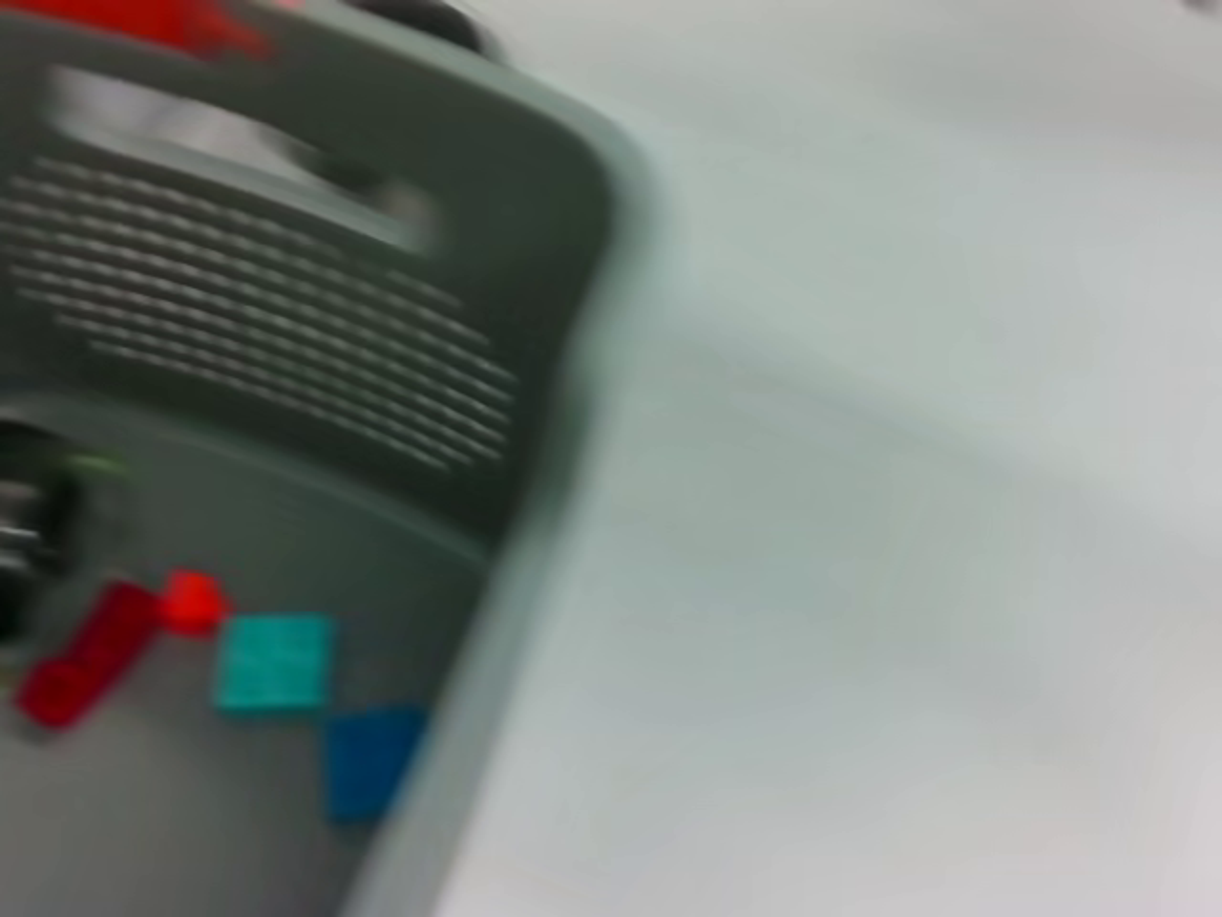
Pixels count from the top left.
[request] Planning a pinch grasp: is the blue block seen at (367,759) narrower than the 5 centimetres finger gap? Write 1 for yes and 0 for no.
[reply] 1
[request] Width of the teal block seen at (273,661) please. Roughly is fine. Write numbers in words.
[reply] three centimetres
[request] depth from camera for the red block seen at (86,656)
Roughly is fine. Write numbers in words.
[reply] thirty-seven centimetres
